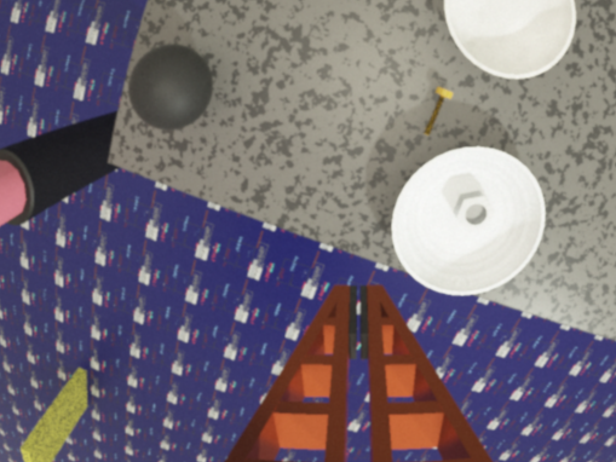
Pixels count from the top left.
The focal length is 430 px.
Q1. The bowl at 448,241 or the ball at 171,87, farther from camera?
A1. bowl

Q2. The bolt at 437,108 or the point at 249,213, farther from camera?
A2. point at 249,213

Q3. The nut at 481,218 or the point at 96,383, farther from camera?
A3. point at 96,383

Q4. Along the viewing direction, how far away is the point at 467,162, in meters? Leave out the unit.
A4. 0.356

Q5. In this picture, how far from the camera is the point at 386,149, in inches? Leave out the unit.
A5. 14.6

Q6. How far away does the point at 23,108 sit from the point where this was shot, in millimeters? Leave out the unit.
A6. 1352

